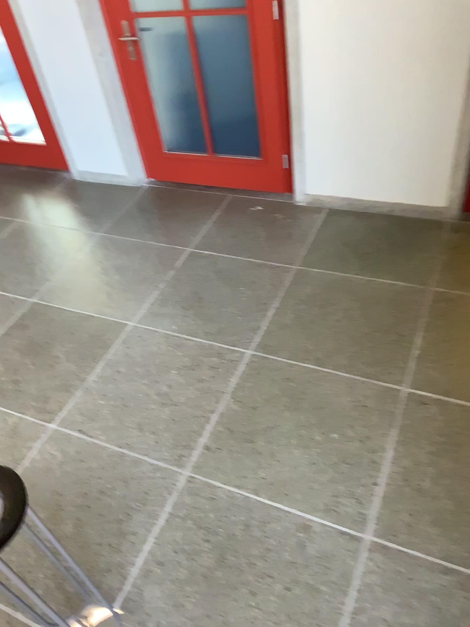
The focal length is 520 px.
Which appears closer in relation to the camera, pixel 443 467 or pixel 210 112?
pixel 443 467

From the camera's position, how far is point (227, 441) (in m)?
2.17

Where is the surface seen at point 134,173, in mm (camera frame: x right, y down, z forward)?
(-731, -979, 3830)

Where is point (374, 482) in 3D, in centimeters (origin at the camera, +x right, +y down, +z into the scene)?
(53, 66, 195)

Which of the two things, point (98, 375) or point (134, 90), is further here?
point (134, 90)

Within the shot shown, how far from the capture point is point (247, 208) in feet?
11.4

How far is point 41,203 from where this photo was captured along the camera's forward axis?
3.91 m

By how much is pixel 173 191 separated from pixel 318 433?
7.37 feet

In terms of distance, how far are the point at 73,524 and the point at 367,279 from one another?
183 cm

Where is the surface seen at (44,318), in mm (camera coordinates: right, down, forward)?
(-1065, 65, 2916)

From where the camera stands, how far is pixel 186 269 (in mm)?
3064

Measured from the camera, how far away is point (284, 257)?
303 centimetres

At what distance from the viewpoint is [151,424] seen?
229 cm

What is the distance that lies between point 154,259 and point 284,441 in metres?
1.50

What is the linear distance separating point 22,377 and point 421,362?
192 cm

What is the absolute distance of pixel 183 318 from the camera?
2.76 m

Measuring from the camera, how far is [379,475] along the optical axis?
1968 mm

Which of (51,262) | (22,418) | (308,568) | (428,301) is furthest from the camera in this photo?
(51,262)

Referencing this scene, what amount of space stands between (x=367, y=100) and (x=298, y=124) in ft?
1.39

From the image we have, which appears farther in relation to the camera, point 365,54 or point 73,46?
point 73,46

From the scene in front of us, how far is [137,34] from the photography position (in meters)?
3.22

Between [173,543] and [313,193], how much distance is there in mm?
2269

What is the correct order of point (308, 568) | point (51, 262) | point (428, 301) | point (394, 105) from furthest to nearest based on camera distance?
1. point (51, 262)
2. point (394, 105)
3. point (428, 301)
4. point (308, 568)
